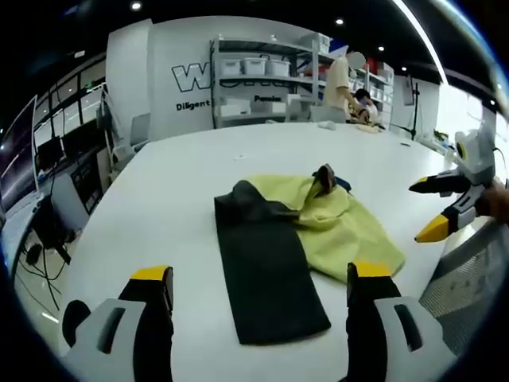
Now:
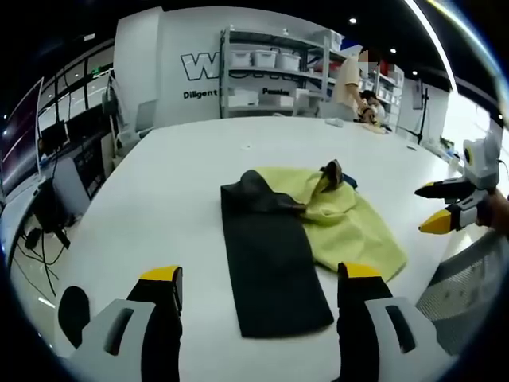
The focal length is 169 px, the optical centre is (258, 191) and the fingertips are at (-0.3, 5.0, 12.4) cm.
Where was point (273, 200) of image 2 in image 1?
[267, 209]
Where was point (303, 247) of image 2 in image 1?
[297, 254]
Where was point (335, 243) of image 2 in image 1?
[329, 247]
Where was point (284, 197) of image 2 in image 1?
[277, 205]
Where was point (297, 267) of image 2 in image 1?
[292, 273]
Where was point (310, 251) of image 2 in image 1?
[304, 256]
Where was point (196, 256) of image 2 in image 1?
[192, 265]
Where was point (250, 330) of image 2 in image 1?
[248, 337]
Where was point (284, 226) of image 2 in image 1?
[278, 233]
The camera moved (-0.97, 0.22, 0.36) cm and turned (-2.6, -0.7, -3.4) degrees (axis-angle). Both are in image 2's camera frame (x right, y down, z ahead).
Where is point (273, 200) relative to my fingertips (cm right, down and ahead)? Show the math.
In image 1: (267, 209)
Lens distortion: small
Corrected for the turn = (267, 209) rotated by (2.6, 0.7, 3.4) degrees = (268, 202)
Disparity in x = 268 - 273 = -5 px, too small to triangulate
Estimated depth: about 27.7 cm
Right of the camera = (x - centre x) * depth / focal length = (273 - 258) * 27.7 / 169 = 2.5 cm
Down from the camera = (y - centre y) * depth / focal length = (200 - 191) * 27.7 / 169 = 1.5 cm
From the fingertips = (right, down, depth) - fingertips = (2.5, 1.5, 27.7) - (-0.3, 5.0, 12.4) = (2.8, -3.5, 15.3) cm
Is that point where the fingertips would close? no
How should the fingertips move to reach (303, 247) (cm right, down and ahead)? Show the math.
In image 1: (297, 254)
Lens distortion: small
Corrected for the turn = (297, 254) rotated by (2.6, 0.7, 3.4) degrees = (295, 248)
Disparity in x = 295 - 303 = -8 px, too small to triangulate
Estimated depth: about 21.1 cm
Right of the camera: about 6.0 cm
Down from the camera: about 7.6 cm
From the fingertips = (right, down, depth) - fingertips = (6.0, 7.6, 21.1) - (-0.3, 5.0, 12.4) = (6.3, 2.6, 8.7) cm
Is that point where the fingertips would close? no
